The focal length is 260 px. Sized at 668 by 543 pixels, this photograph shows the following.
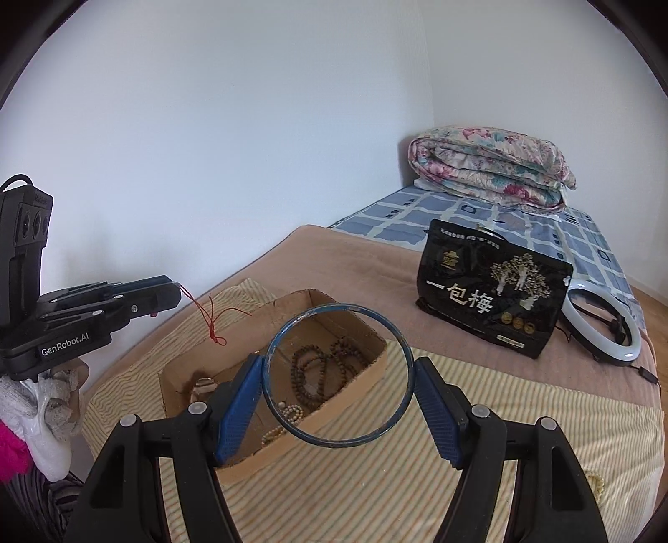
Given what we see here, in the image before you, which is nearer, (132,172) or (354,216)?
(132,172)

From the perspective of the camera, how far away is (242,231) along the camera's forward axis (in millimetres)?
567

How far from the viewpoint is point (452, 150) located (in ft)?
2.86

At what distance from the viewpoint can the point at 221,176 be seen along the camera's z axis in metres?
0.47

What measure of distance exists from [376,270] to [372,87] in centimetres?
73.8

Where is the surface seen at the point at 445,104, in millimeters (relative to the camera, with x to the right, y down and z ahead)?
(639, -1080, 1105)

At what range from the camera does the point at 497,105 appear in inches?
36.45

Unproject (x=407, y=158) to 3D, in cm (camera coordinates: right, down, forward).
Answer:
(34.4, -62.9, 108.3)

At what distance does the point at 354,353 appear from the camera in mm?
342

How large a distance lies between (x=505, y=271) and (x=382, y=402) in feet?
0.81

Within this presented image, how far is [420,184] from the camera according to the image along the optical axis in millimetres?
1044

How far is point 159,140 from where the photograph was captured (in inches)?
13.17

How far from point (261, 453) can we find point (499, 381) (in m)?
0.30

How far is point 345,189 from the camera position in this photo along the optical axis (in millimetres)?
809

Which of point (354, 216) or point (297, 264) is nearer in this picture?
point (297, 264)

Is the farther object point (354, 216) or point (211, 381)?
point (354, 216)

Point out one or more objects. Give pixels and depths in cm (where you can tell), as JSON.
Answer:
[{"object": "striped cloth", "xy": [530, 397], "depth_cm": 24.8}, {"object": "white ring light", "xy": [601, 330]}, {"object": "red cord", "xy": [213, 322]}, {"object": "box", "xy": [359, 380], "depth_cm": 26.1}, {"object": "cream bead bracelet", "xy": [595, 485]}, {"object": "dark blue bangle", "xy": [401, 347]}]

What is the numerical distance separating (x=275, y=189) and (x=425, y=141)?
0.71m
